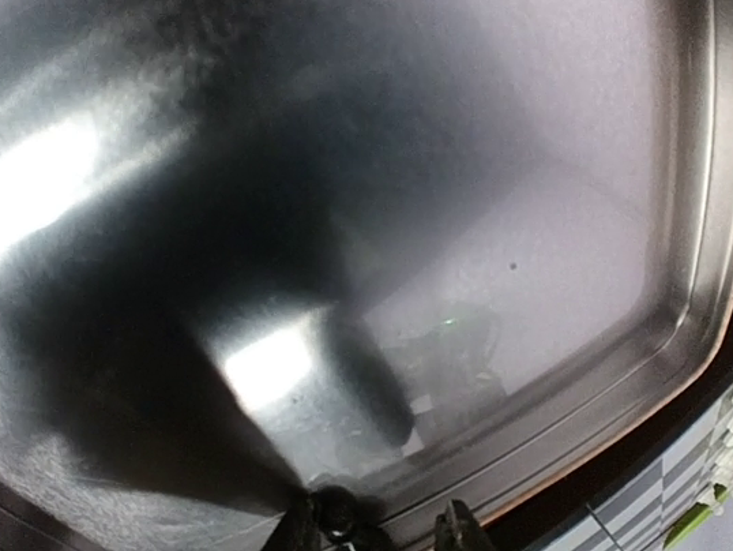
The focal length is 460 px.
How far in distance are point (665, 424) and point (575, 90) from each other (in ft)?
0.402

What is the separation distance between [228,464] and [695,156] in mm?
113

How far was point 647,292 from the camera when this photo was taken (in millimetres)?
98

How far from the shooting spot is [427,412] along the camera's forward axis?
0.291 feet

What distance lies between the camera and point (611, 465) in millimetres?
130

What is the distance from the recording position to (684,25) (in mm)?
61

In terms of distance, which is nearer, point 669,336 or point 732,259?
point 732,259

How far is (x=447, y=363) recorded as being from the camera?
8.3 cm

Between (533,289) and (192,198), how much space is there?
6.1 cm

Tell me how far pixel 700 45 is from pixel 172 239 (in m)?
0.095

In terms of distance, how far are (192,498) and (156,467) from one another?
1.3cm

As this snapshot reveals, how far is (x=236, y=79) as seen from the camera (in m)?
0.047

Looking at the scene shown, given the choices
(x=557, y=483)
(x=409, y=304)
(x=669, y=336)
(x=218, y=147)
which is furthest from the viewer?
(x=557, y=483)

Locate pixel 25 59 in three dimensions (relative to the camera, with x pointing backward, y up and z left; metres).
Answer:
(-0.037, 0.024, 0.037)

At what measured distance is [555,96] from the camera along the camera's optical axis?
6.2 centimetres

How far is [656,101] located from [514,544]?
138 millimetres

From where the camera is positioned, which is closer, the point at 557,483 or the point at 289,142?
the point at 289,142

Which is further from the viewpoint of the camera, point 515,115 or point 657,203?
point 657,203

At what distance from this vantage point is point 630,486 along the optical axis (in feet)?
0.440

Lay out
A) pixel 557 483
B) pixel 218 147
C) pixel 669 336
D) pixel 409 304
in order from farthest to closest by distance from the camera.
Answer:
pixel 557 483 → pixel 669 336 → pixel 409 304 → pixel 218 147

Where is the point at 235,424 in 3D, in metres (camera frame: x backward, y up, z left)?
(-0.073, -0.025, 0.022)

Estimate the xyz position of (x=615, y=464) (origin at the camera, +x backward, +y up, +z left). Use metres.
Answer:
(-0.129, -0.063, -0.083)

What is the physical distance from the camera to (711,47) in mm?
61
